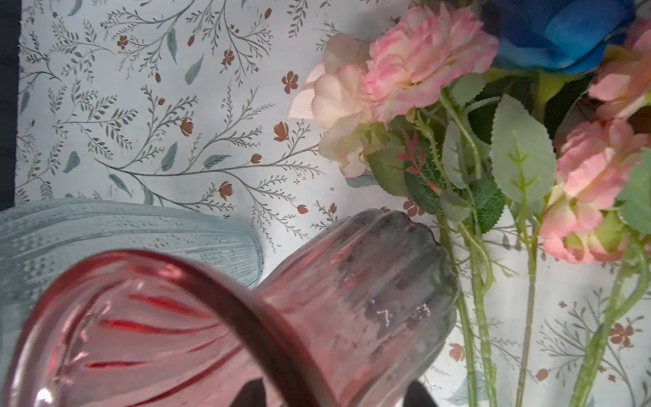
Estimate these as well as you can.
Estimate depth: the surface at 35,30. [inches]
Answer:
17.6 inches
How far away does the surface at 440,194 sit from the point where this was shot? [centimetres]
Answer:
22.8 centimetres
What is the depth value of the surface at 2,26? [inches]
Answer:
19.5 inches
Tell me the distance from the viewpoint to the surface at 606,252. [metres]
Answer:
0.196 metres
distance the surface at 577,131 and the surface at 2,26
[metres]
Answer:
0.677 metres
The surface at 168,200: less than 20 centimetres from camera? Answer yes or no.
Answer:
no
